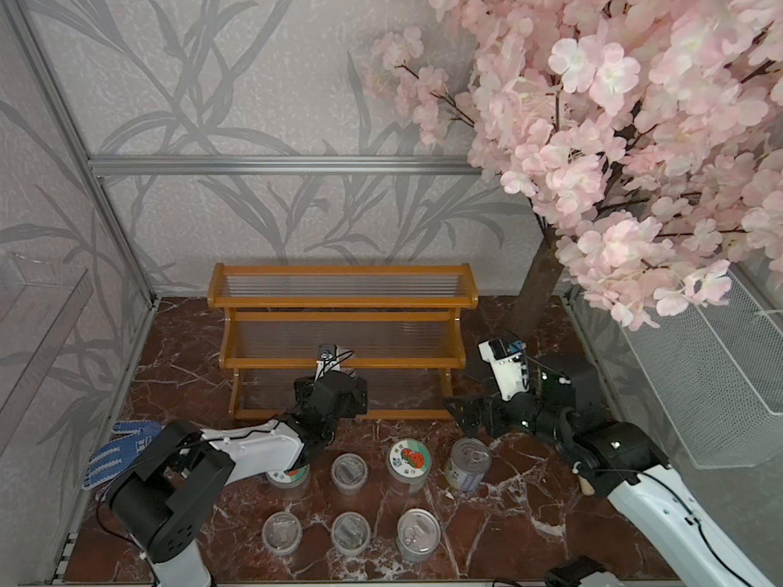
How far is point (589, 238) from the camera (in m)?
0.469
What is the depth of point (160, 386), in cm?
104.8
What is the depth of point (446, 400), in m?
0.716
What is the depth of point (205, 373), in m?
1.074
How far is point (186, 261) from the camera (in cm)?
118.9
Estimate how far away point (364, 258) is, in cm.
119.1
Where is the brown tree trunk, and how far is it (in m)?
(528, 312), 0.915 m
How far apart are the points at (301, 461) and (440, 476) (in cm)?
35.6
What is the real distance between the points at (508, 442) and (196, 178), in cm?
89.7
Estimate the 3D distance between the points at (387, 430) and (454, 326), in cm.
26.7
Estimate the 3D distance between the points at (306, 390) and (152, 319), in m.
0.594
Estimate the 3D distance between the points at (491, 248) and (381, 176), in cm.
36.7
